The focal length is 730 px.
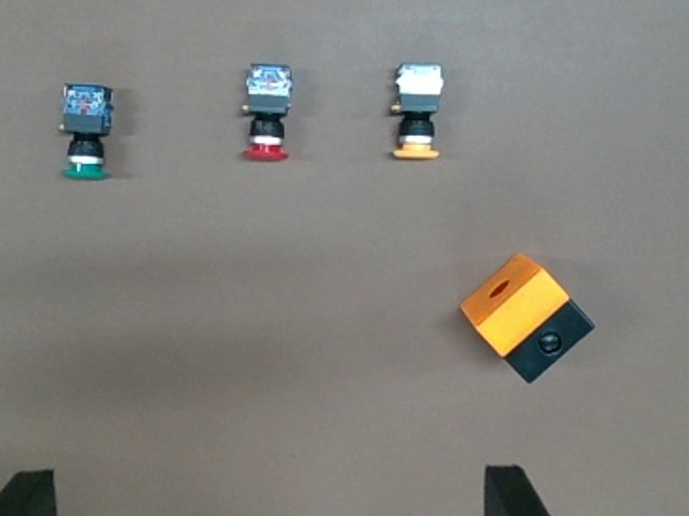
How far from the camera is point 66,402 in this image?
26.21 inches

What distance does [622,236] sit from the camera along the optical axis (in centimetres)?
65.1

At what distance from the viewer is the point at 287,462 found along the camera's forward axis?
683mm

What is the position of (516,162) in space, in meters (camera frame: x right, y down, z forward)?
(0.150, -0.083, 0.637)

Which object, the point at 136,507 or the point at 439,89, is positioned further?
the point at 136,507

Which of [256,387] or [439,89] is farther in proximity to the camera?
[256,387]

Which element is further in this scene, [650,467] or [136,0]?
[650,467]

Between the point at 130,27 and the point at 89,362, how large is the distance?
30.1cm

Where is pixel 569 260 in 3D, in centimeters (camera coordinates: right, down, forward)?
(19.9, 0.2, 65.4)

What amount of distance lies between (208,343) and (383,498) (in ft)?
0.71

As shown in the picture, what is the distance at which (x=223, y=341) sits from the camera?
0.66m

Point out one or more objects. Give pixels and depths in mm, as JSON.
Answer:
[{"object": "yellow button", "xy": [420, 112], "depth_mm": 602}, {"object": "orange block", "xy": [526, 317], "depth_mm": 581}, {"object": "red button", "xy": [266, 112], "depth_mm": 597}]

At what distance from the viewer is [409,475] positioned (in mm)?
689

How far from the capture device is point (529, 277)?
586 mm

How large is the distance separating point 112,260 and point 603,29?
18.60 inches

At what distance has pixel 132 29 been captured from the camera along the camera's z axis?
1.989 feet

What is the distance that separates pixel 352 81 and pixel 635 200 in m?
0.27

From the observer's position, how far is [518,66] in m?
0.62
